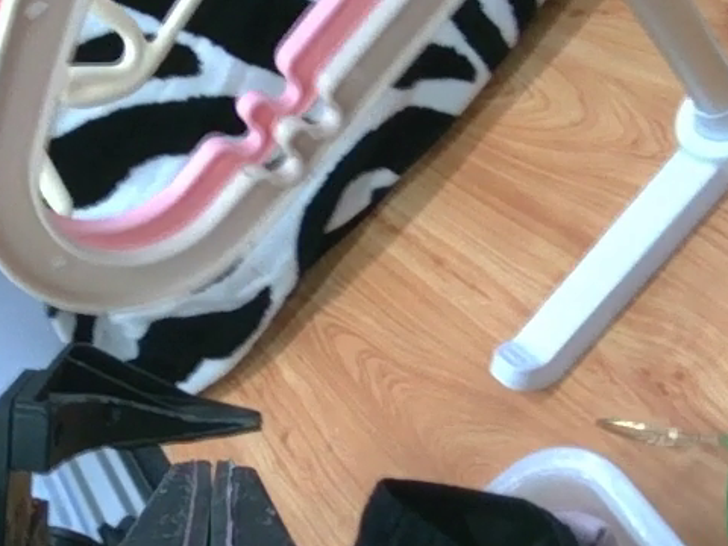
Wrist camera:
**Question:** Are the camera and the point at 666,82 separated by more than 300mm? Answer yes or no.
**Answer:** Yes

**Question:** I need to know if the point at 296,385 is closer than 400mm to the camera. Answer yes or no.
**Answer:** No

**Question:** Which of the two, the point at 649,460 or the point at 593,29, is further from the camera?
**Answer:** The point at 593,29

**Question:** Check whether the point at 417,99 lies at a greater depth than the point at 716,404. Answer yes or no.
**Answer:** Yes

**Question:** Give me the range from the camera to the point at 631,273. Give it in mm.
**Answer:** Around 573mm

